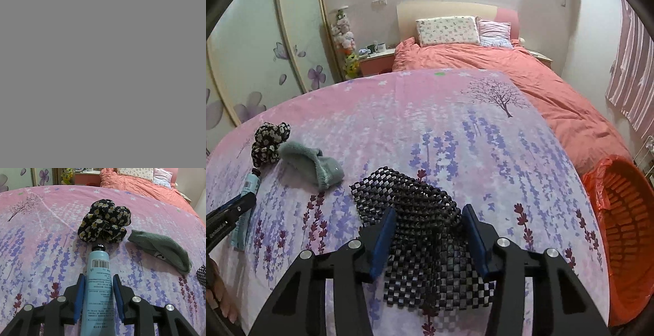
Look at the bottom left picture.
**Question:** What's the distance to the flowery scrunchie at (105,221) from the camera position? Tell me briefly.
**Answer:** The flowery scrunchie at (105,221) sits about 14.1 centimeters away.

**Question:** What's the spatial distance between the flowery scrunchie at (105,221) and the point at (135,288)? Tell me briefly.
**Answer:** roughly 9.2 centimeters

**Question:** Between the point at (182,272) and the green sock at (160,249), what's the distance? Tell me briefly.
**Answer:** 6.0 centimeters

